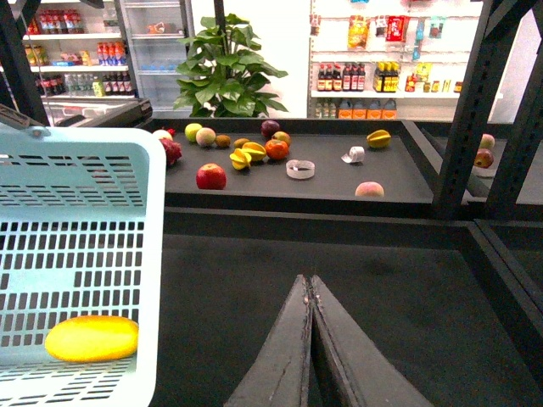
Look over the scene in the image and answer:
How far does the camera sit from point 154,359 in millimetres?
307

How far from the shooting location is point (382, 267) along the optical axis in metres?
0.75

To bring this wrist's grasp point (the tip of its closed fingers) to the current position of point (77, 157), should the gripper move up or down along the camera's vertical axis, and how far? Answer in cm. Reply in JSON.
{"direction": "up", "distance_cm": 8.0}

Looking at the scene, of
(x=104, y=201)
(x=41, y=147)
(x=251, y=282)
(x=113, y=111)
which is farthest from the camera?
(x=113, y=111)

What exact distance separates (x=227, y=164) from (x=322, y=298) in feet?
4.13

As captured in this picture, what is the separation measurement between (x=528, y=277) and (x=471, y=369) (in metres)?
0.24

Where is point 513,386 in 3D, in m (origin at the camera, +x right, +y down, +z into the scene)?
(0.374, 0.277, 0.518)

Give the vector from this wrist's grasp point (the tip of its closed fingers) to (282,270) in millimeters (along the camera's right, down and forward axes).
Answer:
(16, 118, 651)

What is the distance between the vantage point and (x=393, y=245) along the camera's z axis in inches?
31.95

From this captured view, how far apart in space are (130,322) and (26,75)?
2.198ft

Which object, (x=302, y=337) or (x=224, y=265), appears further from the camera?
(x=224, y=265)

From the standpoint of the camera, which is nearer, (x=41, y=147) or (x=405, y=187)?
(x=41, y=147)

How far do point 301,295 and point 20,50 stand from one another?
948 millimetres

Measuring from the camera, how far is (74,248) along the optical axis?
0.55m

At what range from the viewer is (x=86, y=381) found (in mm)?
357

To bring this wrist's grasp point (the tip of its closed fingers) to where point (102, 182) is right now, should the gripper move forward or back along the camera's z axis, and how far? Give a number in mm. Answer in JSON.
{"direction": "forward", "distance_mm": 343}

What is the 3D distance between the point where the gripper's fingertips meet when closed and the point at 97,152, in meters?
0.35

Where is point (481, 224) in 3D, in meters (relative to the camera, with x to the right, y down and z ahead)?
(0.501, 0.040, 0.803)

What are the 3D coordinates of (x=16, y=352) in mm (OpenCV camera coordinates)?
(-362, 205, 474)

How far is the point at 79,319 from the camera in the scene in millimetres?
435

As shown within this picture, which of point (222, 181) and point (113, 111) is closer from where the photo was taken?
point (222, 181)

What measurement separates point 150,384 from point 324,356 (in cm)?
27.6

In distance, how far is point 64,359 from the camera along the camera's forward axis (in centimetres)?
41.8

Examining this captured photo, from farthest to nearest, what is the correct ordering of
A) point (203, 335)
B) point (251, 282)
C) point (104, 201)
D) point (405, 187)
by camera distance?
1. point (405, 187)
2. point (251, 282)
3. point (203, 335)
4. point (104, 201)

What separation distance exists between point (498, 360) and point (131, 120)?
1.77m

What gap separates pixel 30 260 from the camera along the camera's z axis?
0.54 meters

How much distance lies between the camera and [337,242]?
828 millimetres
